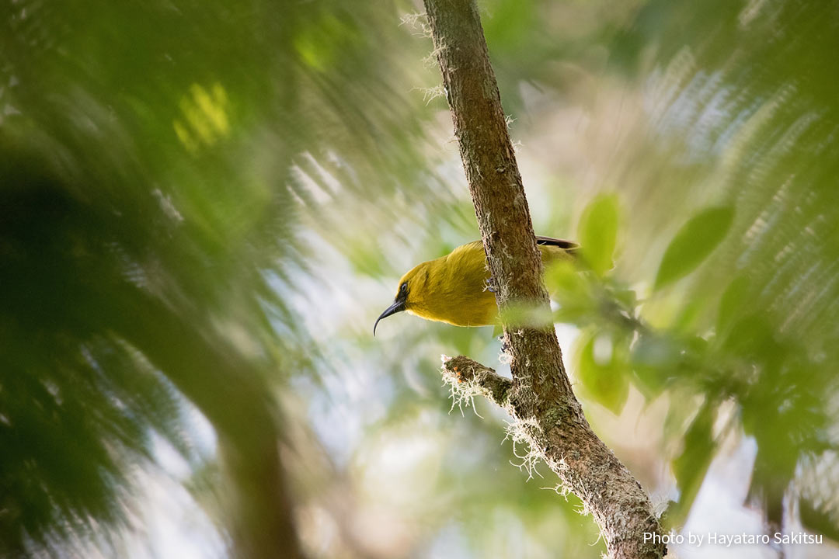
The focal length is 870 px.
Which has the larger distance to the camera, the spot at pixel (x=332, y=100) or the green leaf near (x=693, y=463)? The spot at pixel (x=332, y=100) is farther.
The spot at pixel (x=157, y=324) closer than 40 centimetres to the lens? No
distance camera the spot at pixel (x=97, y=198)
Report lengths in centimeters. Close to 54.3 centimetres.
what is distance of the spot at pixel (x=295, y=77) to the camera
Report lengths in centimeters. Close to 56.4 centimetres.
need distance the green leaf near (x=693, y=463) to the spot at pixel (x=332, y=100)
Report lengths in centimeters. Somewhere around 32.0 centimetres.
what's the real distance the spot at pixel (x=295, y=77) to the spot at pixel (x=97, y=198)
Report lengths in centimeters. Looks like 14.6 centimetres.
